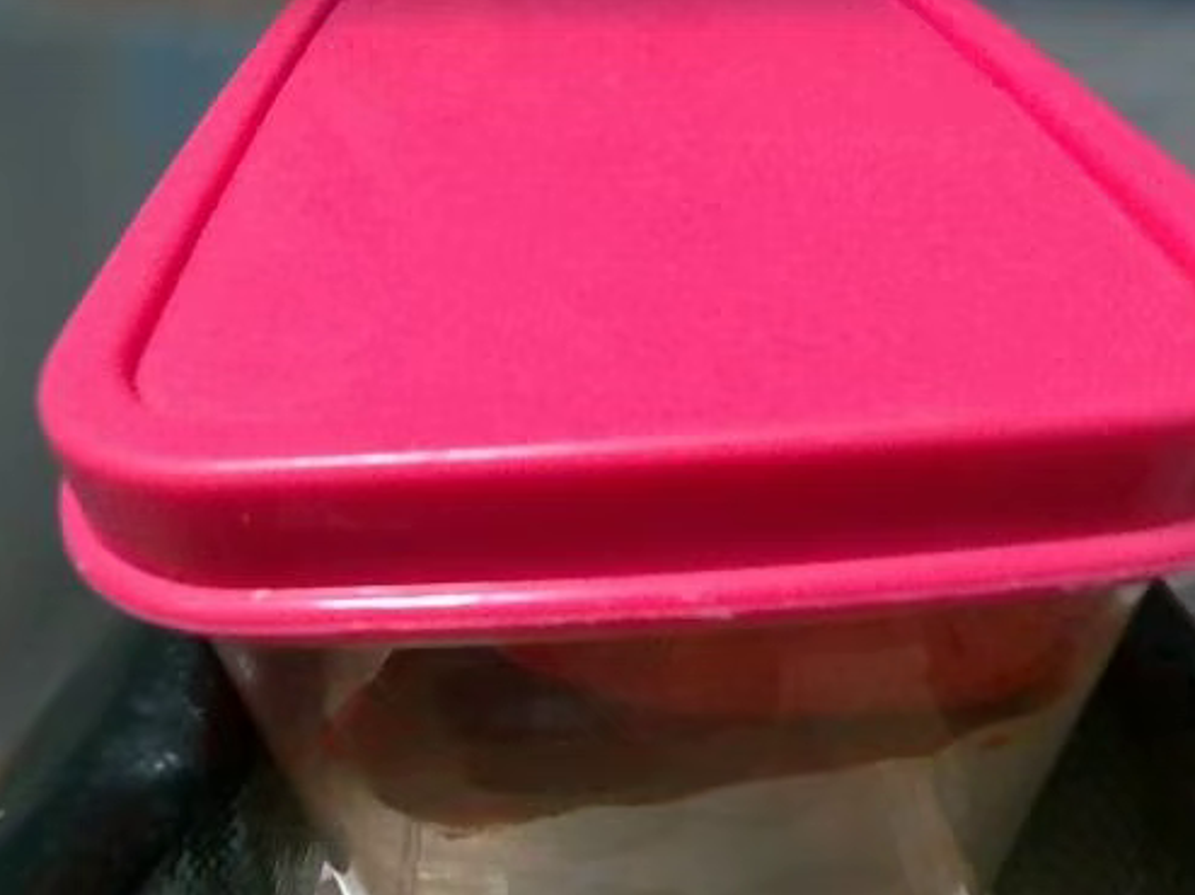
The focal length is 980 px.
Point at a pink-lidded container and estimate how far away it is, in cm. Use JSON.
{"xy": [659, 385], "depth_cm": 5.2}
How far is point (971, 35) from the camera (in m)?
0.077
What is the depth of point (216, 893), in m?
0.061
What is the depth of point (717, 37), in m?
0.083
